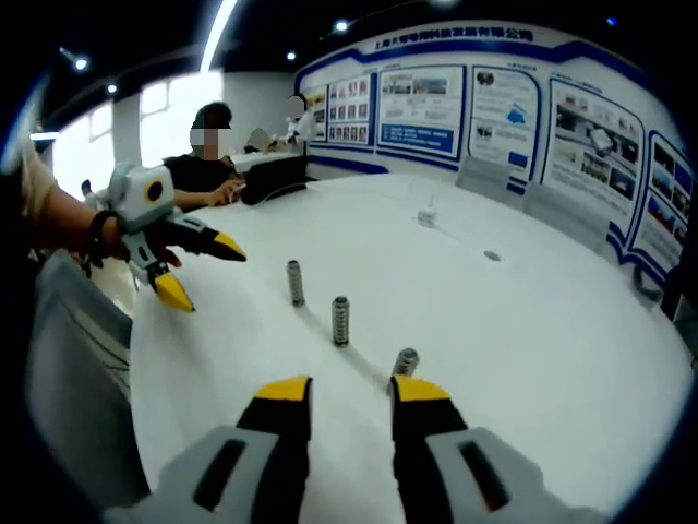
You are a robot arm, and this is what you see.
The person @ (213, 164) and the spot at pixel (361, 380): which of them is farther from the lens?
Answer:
The person @ (213, 164)
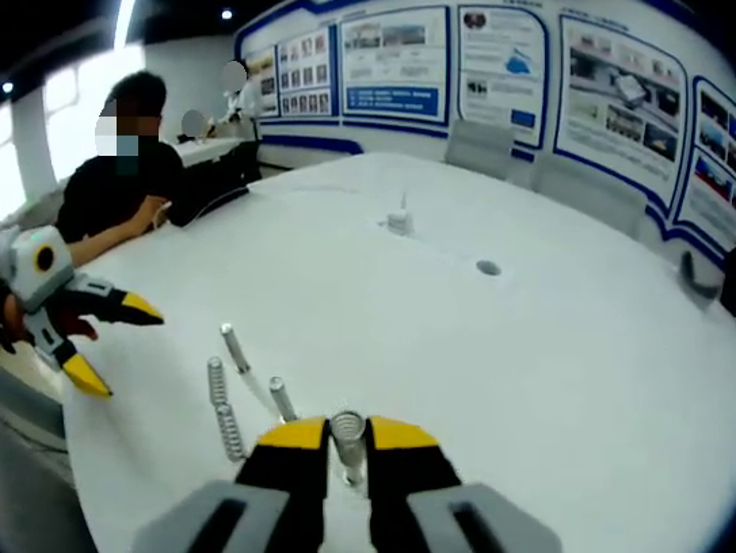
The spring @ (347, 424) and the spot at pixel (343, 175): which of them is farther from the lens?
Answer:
The spot at pixel (343, 175)
